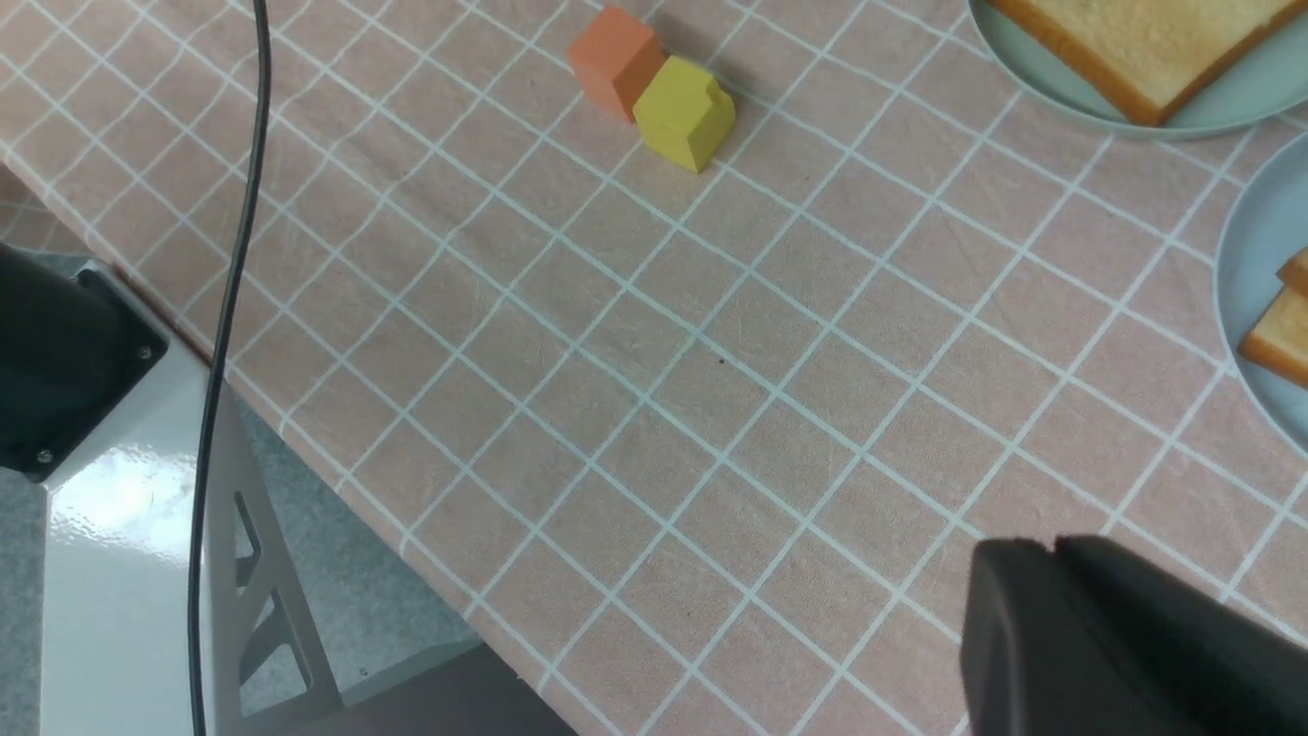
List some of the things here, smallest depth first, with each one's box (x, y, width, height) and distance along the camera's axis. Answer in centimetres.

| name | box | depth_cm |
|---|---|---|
| light blue plate | [1214, 135, 94, 319] | 40.5 |
| green plate | [970, 0, 338, 140] | 42.6 |
| yellow block | [634, 56, 101, 117] | 44.7 |
| orange block | [568, 6, 97, 117] | 45.8 |

